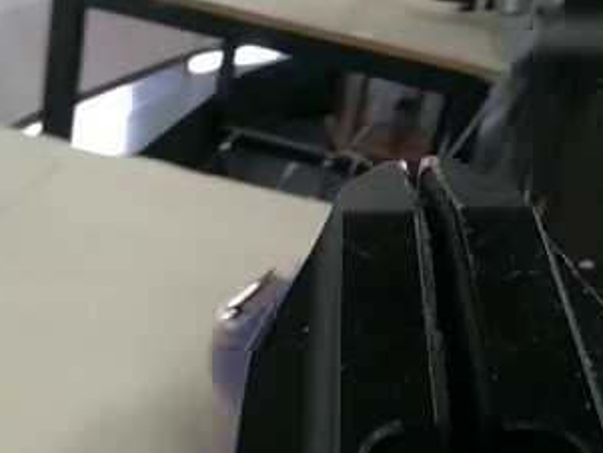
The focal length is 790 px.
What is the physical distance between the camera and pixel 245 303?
0.34m

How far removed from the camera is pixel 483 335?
0.208 feet

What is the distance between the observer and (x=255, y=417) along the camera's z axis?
0.208 feet

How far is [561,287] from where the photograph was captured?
0.07 meters

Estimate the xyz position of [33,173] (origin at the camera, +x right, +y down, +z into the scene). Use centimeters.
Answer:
(-20.0, -4.1, 59.7)

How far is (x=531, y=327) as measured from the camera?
0.06 meters

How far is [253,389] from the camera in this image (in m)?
0.07

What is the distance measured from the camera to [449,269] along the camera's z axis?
70 mm

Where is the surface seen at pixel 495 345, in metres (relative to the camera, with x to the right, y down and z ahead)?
(0.015, 0.009, 0.063)

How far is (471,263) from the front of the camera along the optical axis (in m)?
0.07

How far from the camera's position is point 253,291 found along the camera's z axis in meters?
0.34
